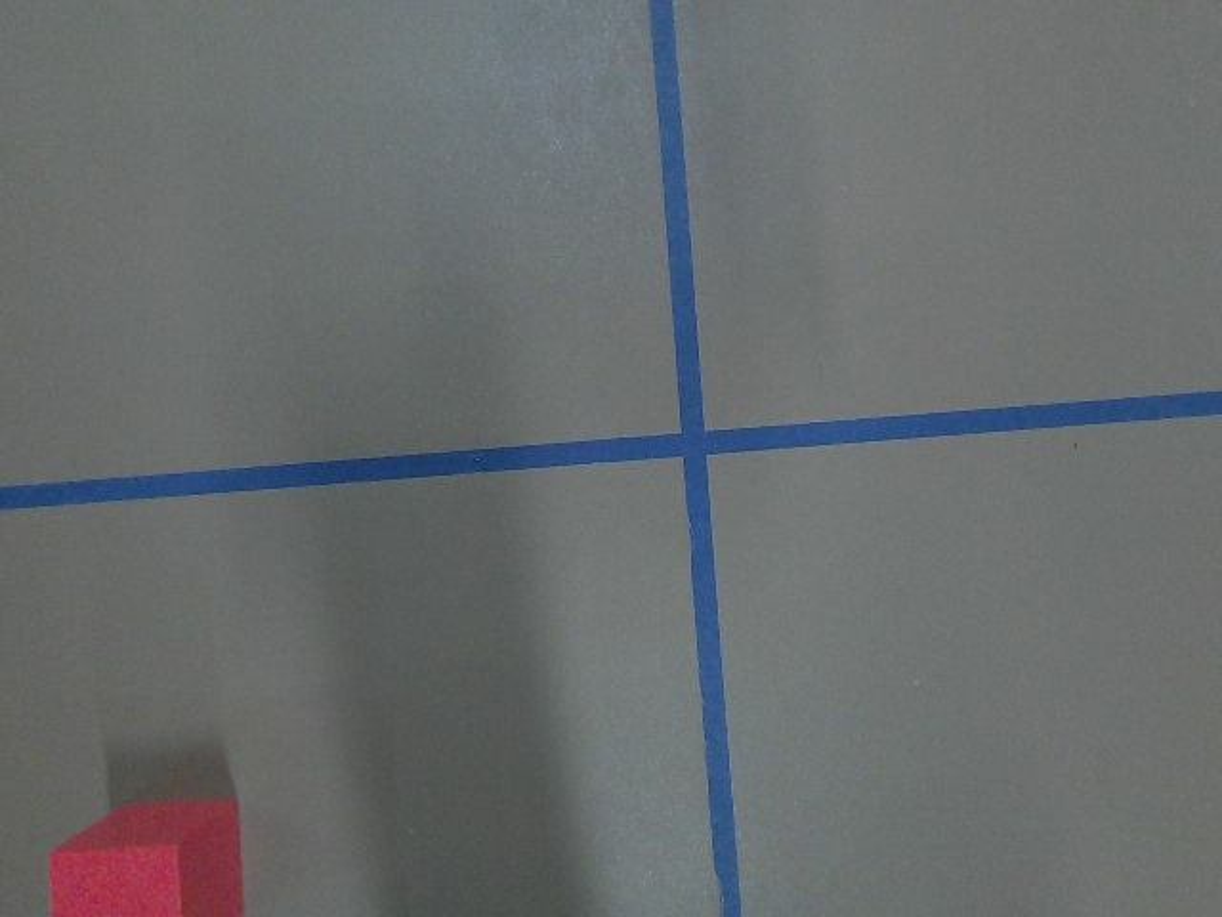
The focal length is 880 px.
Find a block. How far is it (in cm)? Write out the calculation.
Location: (155, 858)
Opposite edges: (52, 857), (239, 857)
Apparent size = 239 − 52 = 187 px
Actual size ≈ 7.1 cm
Depth = focal length × actual size / apparent size = 880 × 7.1 / 187 = 33.4 cm
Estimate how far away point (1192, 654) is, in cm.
37.6
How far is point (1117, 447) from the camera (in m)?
0.378
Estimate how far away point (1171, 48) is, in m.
0.379
